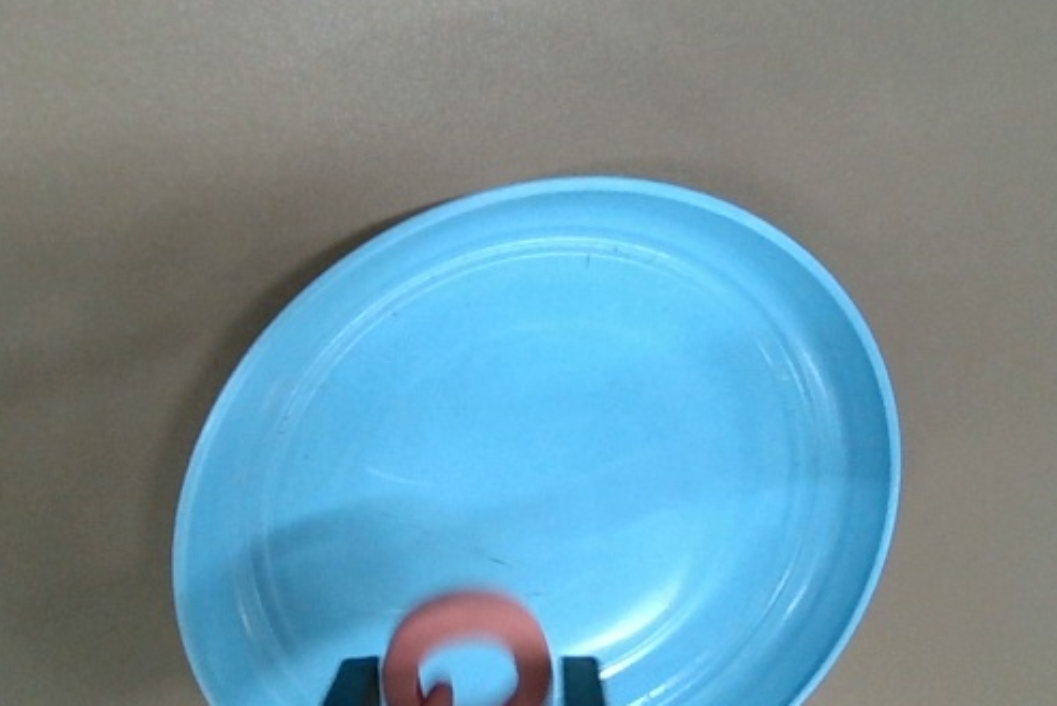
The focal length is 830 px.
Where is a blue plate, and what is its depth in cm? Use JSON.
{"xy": [588, 398], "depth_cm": 22.9}
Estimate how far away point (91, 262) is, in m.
0.19
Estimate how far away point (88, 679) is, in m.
0.22
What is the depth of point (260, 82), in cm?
18.5
